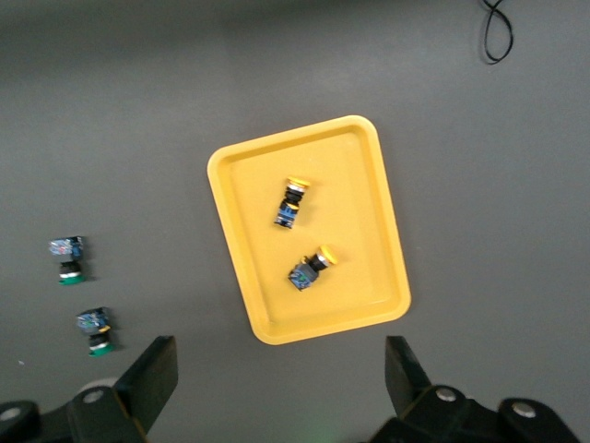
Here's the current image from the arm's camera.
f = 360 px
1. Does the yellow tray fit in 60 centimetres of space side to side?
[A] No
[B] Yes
[B] Yes
